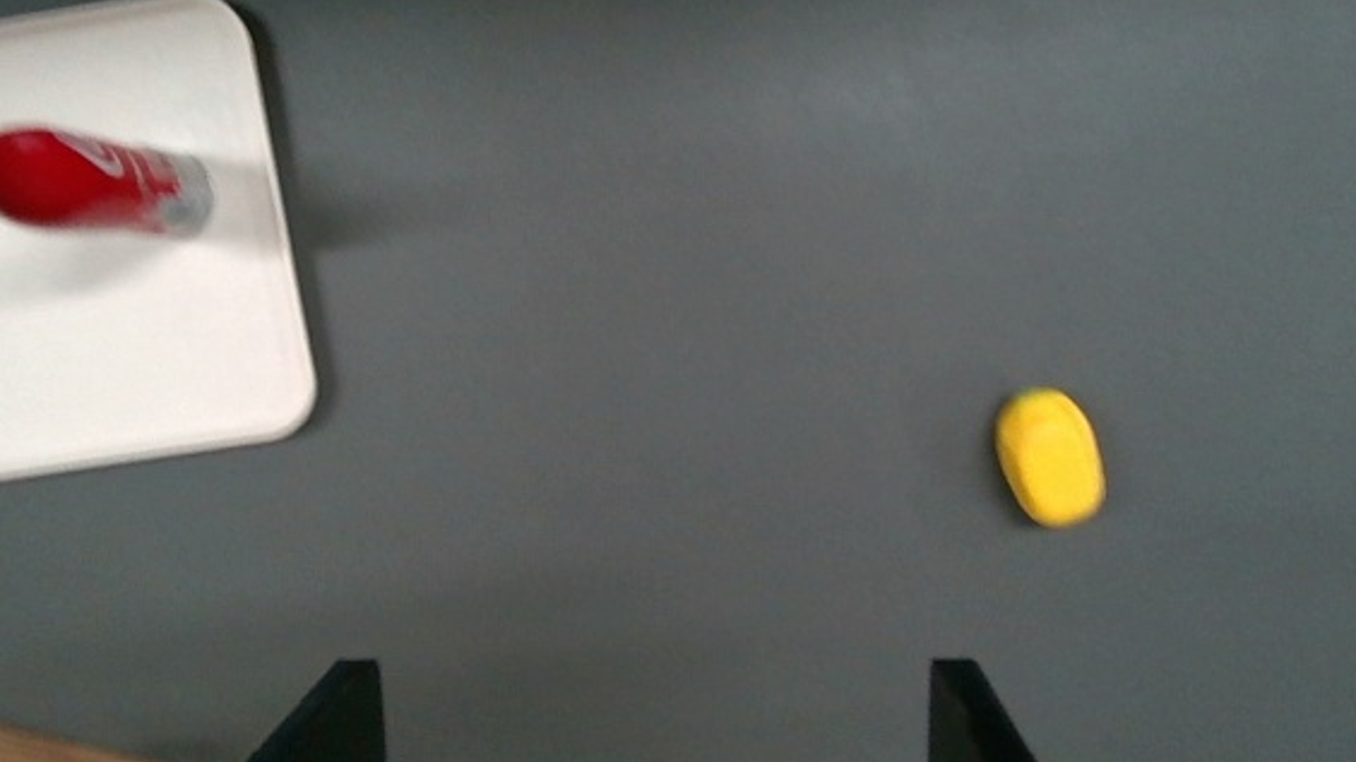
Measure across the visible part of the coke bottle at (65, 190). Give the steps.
True span ~ 4.4 cm
Edges: (63, 224), (69, 133)
Span in the image = sqrt((69 - 63)**2 + (224 - 133)**2) = 91 px
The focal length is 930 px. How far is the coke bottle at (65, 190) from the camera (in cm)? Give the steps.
Distance from the camera = focal length * true span / span in the image = 930 * 4.4 / 91 = 45.0 cm
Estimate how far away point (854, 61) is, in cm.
54.2
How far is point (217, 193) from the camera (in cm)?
55.3
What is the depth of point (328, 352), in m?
0.562
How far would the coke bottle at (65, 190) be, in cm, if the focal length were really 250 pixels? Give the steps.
Distance from the camera = focal length * true span / span in the image = 250 * 4.4 / 91 = 12.1 cm
